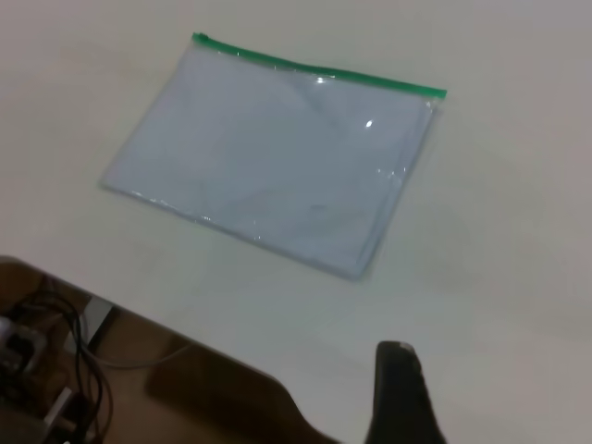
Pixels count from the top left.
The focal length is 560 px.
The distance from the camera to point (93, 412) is 142.6 cm.
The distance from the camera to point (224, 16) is 71.8 cm.
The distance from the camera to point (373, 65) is 65.1 cm.
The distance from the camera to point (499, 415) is 47.1 cm.
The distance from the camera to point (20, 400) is 144.3 cm.
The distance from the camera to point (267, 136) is 62.7 cm.
